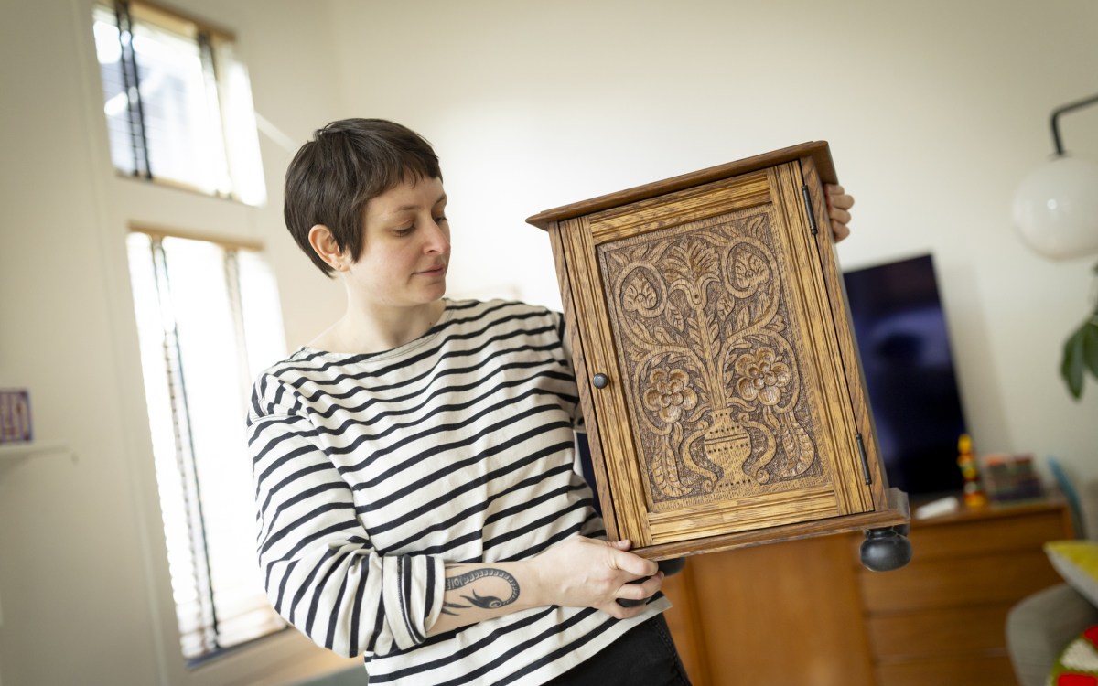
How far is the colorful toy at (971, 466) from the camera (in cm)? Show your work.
Edges: (960, 435), (979, 508)
Real span ~ 26.7 cm
Span in pixels = sqrt((979 - 960)**2 + (508 - 435)**2) = 75 px
Focal length ~ 900 px
Depth = focal length * real span / span in pixels = 900 * 26.7 / 75 = 320.4 cm
